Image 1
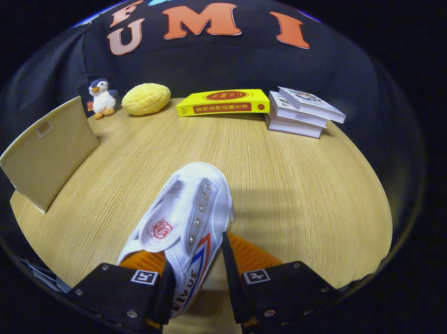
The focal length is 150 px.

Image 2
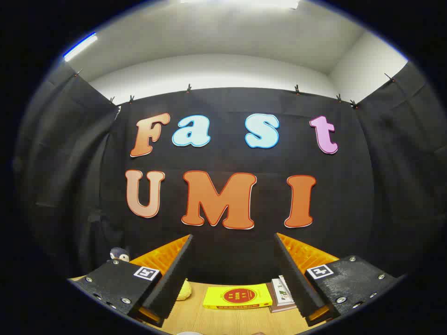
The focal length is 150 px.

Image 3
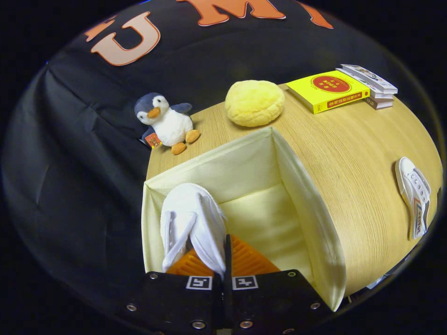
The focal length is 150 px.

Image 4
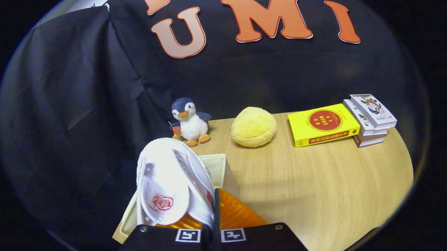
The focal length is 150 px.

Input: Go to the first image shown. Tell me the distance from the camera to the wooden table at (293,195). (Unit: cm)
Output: approximately 21.3 cm
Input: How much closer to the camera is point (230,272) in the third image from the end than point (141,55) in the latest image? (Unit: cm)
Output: 10.2 cm
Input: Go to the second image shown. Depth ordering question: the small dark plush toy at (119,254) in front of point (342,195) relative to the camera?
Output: yes
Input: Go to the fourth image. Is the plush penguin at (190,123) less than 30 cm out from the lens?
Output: no
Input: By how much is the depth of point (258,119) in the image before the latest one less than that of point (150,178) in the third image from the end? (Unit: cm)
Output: 44.0 cm
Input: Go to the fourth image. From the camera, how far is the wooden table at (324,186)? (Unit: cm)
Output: approximately 31.2 cm
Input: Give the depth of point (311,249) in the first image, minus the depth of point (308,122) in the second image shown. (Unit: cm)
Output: -63.7 cm
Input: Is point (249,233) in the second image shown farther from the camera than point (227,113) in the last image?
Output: no
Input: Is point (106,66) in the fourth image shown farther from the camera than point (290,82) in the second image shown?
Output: no
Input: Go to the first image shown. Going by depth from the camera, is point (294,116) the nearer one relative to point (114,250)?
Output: no
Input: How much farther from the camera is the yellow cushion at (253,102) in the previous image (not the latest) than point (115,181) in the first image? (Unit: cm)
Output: 9.3 cm
